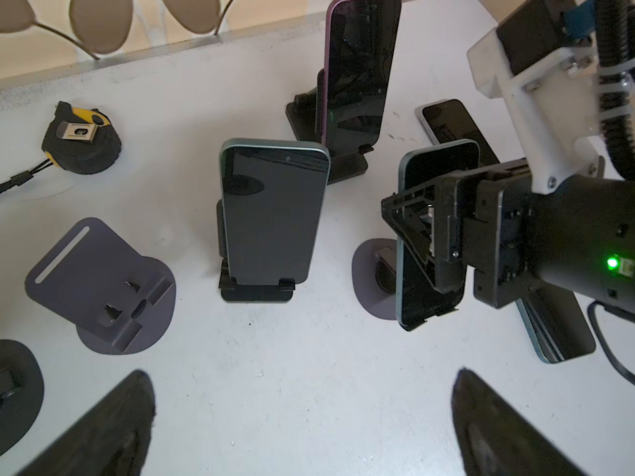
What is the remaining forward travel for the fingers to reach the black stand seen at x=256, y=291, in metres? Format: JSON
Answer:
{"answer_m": 0.184}
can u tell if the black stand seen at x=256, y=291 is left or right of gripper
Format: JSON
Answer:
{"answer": "left"}
